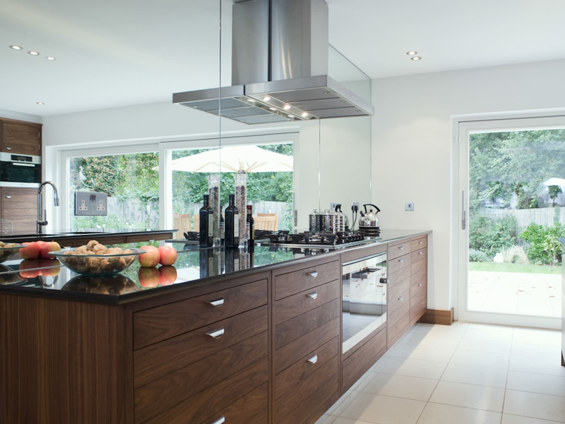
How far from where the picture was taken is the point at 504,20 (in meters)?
3.21

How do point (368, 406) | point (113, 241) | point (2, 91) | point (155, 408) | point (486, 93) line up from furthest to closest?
point (486, 93) > point (368, 406) > point (113, 241) > point (2, 91) > point (155, 408)

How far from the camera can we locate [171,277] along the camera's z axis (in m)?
1.37

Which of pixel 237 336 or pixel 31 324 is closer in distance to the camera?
pixel 31 324

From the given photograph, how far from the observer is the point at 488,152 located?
452 cm

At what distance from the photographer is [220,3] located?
9.01 ft

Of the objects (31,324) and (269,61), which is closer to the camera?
(31,324)

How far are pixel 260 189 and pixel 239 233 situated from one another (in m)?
0.72

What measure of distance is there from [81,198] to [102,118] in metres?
0.34

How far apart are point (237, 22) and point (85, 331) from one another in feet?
7.59

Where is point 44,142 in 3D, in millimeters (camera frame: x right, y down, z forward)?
(-852, -248, 1717)

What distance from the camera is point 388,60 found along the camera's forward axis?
4.12 meters

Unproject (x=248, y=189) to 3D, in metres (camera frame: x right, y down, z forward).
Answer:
(-0.20, -0.13, 2.77)

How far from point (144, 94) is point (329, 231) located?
1.67m

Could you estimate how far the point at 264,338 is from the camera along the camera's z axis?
1.71 metres

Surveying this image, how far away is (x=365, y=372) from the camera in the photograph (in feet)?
9.07

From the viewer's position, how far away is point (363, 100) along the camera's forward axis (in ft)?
10.3

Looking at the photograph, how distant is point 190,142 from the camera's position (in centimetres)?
232

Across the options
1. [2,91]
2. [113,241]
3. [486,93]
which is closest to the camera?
[2,91]

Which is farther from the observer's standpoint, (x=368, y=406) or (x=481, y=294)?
(x=481, y=294)

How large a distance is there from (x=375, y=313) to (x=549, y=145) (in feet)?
8.73

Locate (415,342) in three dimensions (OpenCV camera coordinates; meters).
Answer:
(1.10, 1.09, 3.87)

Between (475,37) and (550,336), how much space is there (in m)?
2.62
